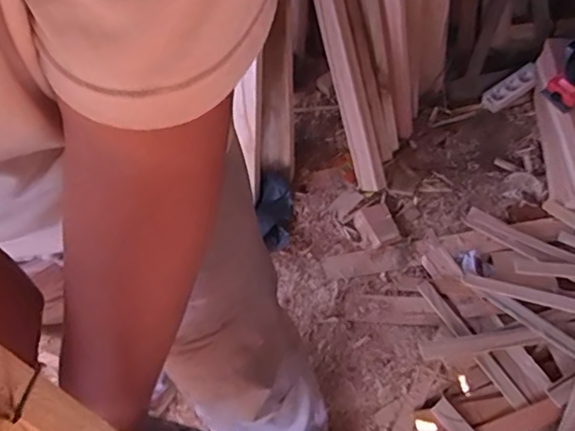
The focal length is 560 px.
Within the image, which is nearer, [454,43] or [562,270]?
[562,270]

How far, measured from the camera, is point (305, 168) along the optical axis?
1426mm

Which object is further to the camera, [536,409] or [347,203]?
[347,203]

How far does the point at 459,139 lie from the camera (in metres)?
1.437

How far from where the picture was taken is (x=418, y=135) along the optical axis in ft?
4.804

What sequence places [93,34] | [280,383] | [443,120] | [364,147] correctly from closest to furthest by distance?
[93,34], [280,383], [364,147], [443,120]

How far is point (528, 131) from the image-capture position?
4.622ft

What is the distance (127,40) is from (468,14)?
1.481m

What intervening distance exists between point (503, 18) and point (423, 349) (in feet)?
3.114

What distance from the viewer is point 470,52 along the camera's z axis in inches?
59.81

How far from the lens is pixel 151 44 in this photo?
0.210 m

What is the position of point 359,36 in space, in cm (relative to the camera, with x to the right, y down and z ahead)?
(17.3, -43.4, 131.6)

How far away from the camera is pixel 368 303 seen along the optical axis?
3.973ft

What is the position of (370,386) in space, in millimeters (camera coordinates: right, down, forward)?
(160, 325, 1135)

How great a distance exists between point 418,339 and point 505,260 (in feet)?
0.835

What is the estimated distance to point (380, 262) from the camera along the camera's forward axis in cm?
126.3

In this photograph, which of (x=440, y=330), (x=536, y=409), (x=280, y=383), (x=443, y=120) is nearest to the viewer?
(x=280, y=383)

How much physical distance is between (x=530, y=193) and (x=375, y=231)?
14.49 inches

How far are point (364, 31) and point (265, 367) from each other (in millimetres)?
907

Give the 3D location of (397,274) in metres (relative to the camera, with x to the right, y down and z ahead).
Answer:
(0.237, 0.123, 1.240)

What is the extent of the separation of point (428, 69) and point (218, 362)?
1.008 meters

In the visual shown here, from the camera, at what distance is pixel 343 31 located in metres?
1.289

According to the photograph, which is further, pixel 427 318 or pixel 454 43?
pixel 454 43
